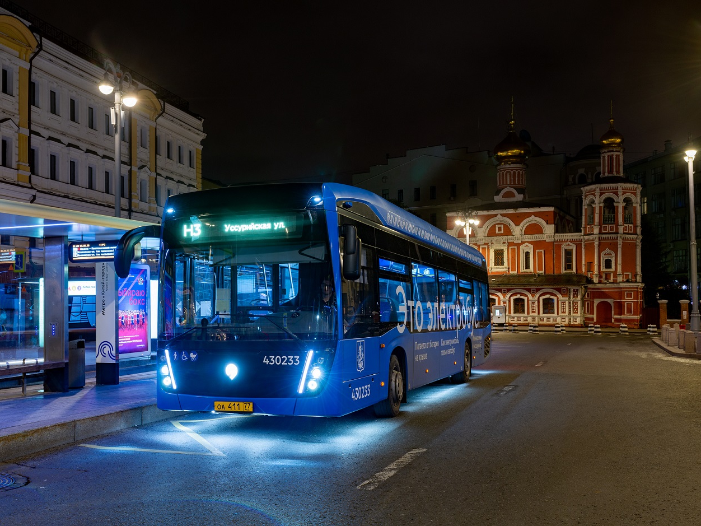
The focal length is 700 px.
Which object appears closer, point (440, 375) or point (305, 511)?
point (305, 511)

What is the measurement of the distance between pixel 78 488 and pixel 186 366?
8.88 ft

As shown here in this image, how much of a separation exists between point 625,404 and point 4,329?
11.3 m

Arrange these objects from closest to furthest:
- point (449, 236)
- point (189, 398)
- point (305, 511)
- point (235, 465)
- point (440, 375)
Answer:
point (305, 511)
point (235, 465)
point (189, 398)
point (440, 375)
point (449, 236)

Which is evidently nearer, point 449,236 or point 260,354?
point 260,354

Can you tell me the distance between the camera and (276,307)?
29.8 ft

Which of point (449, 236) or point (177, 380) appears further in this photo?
point (449, 236)

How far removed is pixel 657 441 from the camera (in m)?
9.21

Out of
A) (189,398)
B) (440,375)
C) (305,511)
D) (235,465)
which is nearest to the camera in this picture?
(305,511)

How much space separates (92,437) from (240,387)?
2380 mm

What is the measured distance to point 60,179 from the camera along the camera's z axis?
123ft

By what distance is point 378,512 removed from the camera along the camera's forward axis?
235 inches

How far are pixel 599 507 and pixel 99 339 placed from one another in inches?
414

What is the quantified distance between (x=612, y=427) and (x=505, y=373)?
8893 mm

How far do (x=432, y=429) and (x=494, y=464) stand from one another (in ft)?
7.72

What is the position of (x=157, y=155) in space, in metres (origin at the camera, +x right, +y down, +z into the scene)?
(-12.93, -7.19, 46.92)

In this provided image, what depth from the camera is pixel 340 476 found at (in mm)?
7316

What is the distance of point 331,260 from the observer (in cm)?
896

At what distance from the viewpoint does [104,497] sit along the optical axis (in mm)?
6536

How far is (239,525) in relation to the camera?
222 inches

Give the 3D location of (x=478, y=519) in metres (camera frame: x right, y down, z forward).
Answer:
(1.05, 2.10, 5.77)

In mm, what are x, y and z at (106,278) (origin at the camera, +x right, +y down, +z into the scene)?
(-4752, 305, 13642)

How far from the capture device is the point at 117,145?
20.2 m
